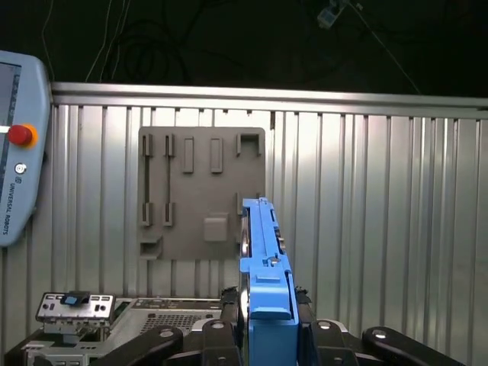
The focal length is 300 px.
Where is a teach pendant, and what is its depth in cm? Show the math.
Position in the image: (19, 152)
Edges: (25, 55), (25, 225)
Size in pixels = 225 - 55 = 170 px
Real size ≈ 25.9 cm
Depth = focal length * real size / size in pixels = 300 * 25.9 / 170 = 45.7 cm
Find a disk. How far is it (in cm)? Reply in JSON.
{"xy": [263, 252], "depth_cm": 16.5}
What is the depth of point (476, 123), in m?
0.516
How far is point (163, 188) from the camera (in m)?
0.489
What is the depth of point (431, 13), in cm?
131.4
